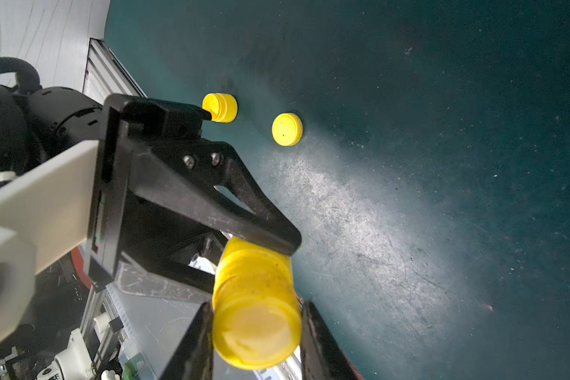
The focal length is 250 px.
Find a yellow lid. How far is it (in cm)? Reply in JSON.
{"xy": [288, 123], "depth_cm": 26.9}
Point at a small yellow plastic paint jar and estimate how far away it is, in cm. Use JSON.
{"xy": [256, 305], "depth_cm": 8.2}
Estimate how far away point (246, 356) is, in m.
0.085
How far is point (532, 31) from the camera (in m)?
0.164
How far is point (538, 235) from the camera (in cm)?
17.2
